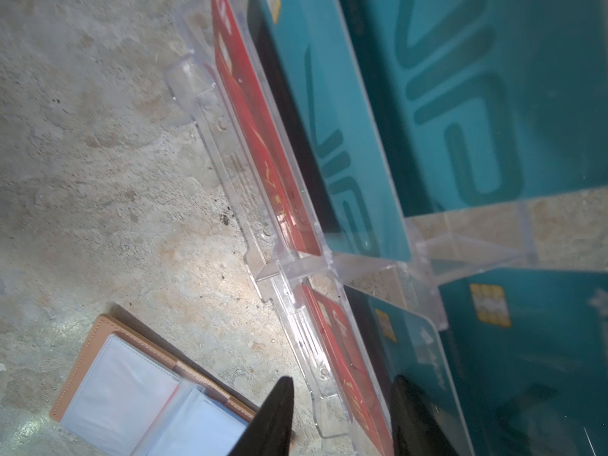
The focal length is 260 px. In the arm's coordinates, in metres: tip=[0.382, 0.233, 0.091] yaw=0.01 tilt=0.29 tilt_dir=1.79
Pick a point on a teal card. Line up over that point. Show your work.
Teal card: at (543, 338)
Spot straight below the gripper: (341, 306)
Gap right in the picture ~ 0.050 m
Gap up in the picture ~ 0.036 m (measured parallel to the ground, though from here the point appears below the landing spot)
Picture right, in the arm's axes = (cos(yaw), sin(yaw)) = (cos(0.01), sin(0.01)) = (1.000, 0.010)
Picture up, in the arm's axes = (-sin(yaw), cos(yaw)) = (-0.010, 1.000)
Move = gap right * picture right + gap up * picture up = 0.050 * (1.000, 0.010) + 0.036 * (-0.010, 1.000) = (0.050, 0.036) m
Target = tip + move = (0.382, 0.233) + (0.050, 0.036) = (0.432, 0.269) m
Length of the move = sqrt(0.050**2 + 0.036**2) = 0.062 m
Lined up before moving (within 0.02 m)? 0.062 >= 0.02, so no
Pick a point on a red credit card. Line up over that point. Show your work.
Red credit card: at (237, 73)
Spot straight below the gripper: (341, 306)
Gap right in the picture ~ -0.035 m
Gap up in the picture ~ 0.106 m
Picture right, in the arm's axes = (cos(yaw), sin(yaw)) = (cos(0.01), sin(0.01)) = (1.000, 0.010)
Picture up, in the arm's axes = (-sin(yaw), cos(yaw)) = (-0.010, 1.000)
Move = gap right * picture right + gap up * picture up = -0.035 * (1.000, 0.010) + 0.106 * (-0.010, 1.000) = (-0.036, 0.106) m
Target = tip + move = (0.382, 0.233) + (-0.036, 0.106) = (0.346, 0.339) m
Length of the move = sqrt((-0.036)**2 + 0.106**2) = 0.112 m
Lined up before moving (within 0.02 m)? 0.112 >= 0.02, so no
